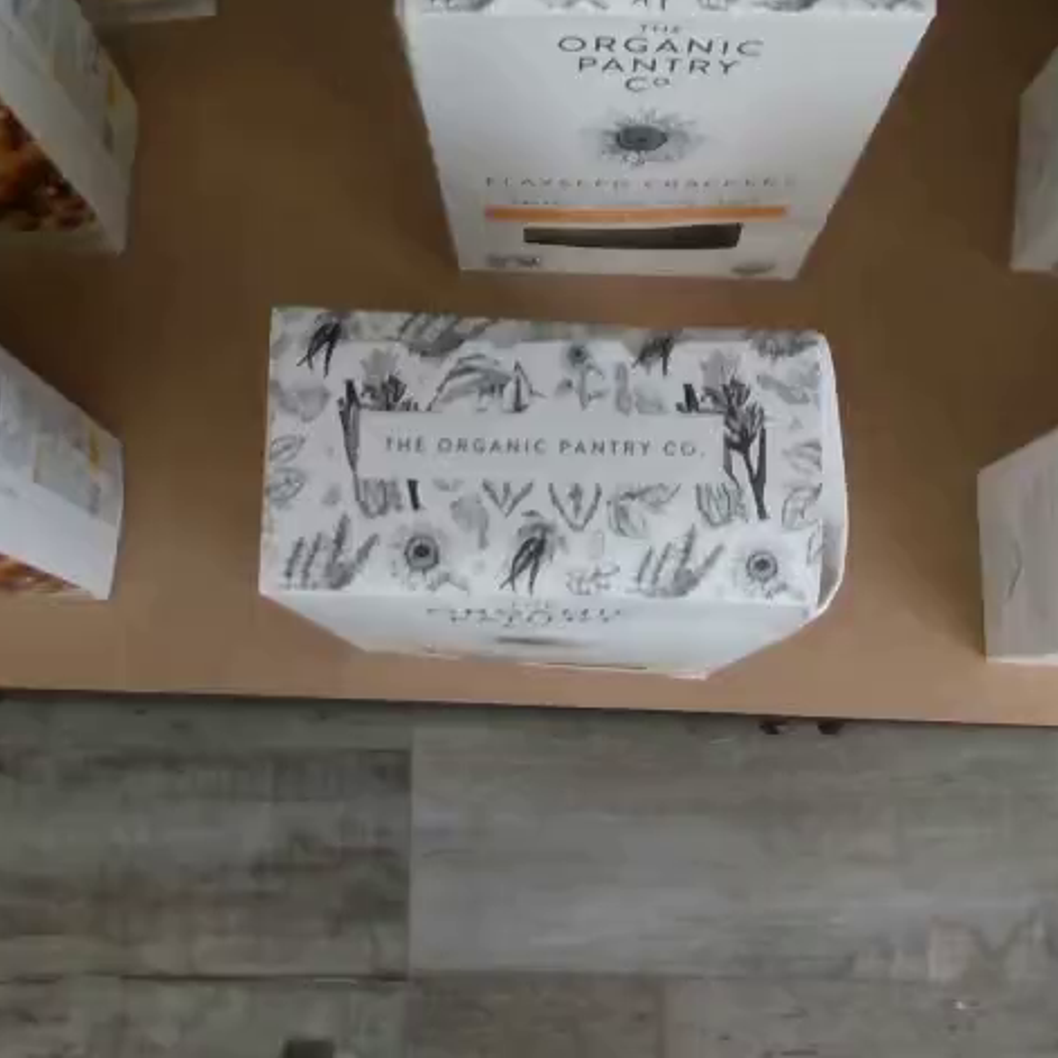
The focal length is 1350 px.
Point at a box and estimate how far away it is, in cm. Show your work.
Location: (515, 490)
Endpoints: (267, 480), (846, 509)
Size in pixels = √((846 - 267)² + (509 - 480)²) = 580 px
Real size ≈ 12.2 cm
Distance from the camera = focal length × real size / size in pixels = 1350 × 12.2 / 580 = 28.4 cm
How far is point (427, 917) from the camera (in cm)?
52.1
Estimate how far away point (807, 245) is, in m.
0.444
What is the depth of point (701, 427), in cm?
27.9
